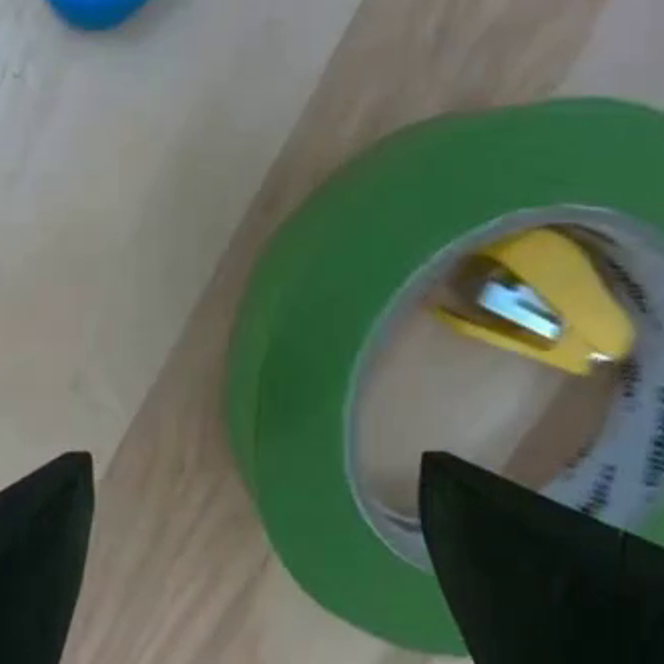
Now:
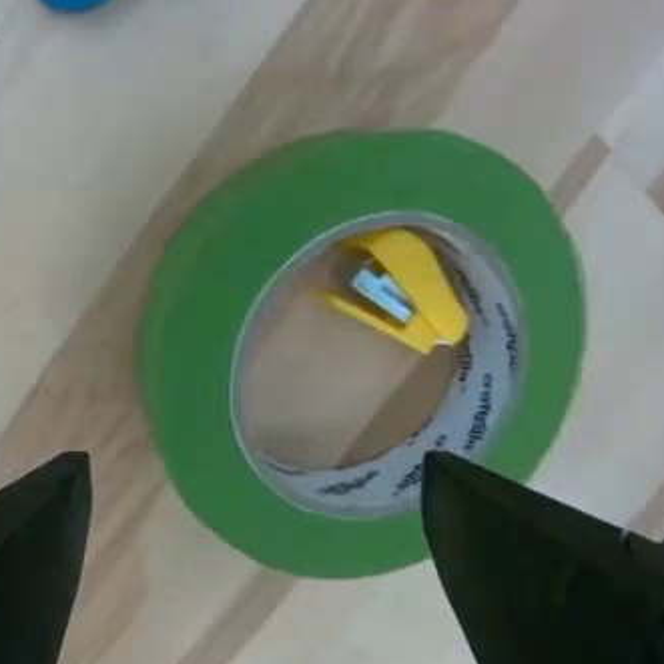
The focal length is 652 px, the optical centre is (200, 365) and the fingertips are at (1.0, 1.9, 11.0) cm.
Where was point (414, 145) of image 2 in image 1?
[549, 117]
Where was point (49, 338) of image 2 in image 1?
[119, 413]
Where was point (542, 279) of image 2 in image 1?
out of view
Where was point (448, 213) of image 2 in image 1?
[605, 200]
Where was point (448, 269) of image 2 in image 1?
[603, 269]
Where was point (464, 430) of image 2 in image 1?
[639, 458]
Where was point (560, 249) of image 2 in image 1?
out of view
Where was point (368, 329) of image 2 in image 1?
[504, 354]
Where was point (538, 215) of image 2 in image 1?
out of view
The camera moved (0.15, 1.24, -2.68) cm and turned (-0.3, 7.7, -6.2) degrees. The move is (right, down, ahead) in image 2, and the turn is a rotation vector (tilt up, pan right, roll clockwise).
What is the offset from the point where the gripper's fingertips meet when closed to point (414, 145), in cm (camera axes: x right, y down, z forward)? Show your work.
Match in image 1: (549, 117)
Lens distortion: small
Corrected for the turn = (549, 117) rotated by (0.3, -7.7, 6.2) degrees = (467, 161)
Disparity in x = 467 - 414 = 53 px
Pixels from centre = 467 - 200 = 267 px
Depth = (focal length * move right - pixels from centre * move ahead) / disparity = (652 * 0.15 - 267 * (-2.68)) / 53 = (97.8 - (-715.56)) / 53 = 813.36 / 53 = 15.3 cm
Right of the camera = (x - centre x) * depth / focal length = (414 - 200) * 15.3 / 652 = 5.0 cm
Down from the camera = (y - centre y) * depth / focal length = (145 - 365) * 15.3 / 652 = -5.2 cm
From the fingertips = (right, down, depth) - fingertips = (5.0, -5.2, 15.3) - (1.0, 1.9, 11.0) = (4.0, -7.1, 4.3) cm
Between the fingers? no
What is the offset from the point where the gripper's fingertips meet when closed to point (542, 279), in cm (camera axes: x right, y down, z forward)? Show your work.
Match in image 1: out of view, so can't triangulate
Depth: about 16.9 cm
Right of the camera = (x - centre x) * depth / focal length = (542 - 200) * 16.9 / 652 = 8.9 cm
Down from the camera = (y - centre y) * depth / focal length = (279 - 365) * 16.9 / 652 = -2.2 cm
From the fingertips = (right, down, depth) - fingertips = (8.9, -2.2, 16.9) - (1.0, 1.9, 11.0) = (7.9, -4.1, 5.9) cm
Between the fingers? no
